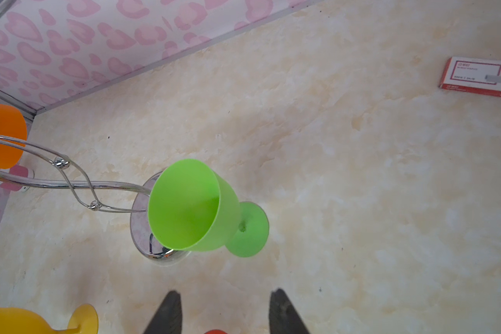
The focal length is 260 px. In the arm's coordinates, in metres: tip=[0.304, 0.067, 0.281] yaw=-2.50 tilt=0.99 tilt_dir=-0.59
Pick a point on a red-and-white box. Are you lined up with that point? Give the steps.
Red-and-white box: at (491, 77)
Going straight down, the gripper lands at: (321, 293)
Offset right in the picture ~ 0.228 m
Offset up in the picture ~ 0.215 m
Picture right, in the arm's axes = (cos(yaw), sin(yaw)) = (cos(-2.50), sin(-2.50)) = (-0.801, -0.598)
Picture up, in the arm's axes = (-sin(yaw), cos(yaw)) = (0.598, -0.801)
Move = offset right * picture right + offset up * picture up = 0.228 * (-0.801, -0.598) + 0.215 * (0.598, -0.801) = (-0.054, -0.309) m
Goal = tip + move = (0.304, 0.067) + (-0.054, -0.309) = (0.250, -0.242) m
Length of the move = sqrt((-0.054)**2 + (-0.309)**2) = 0.314 m
Lined up (within 0.02 m)? 0.314 >= 0.02, so no
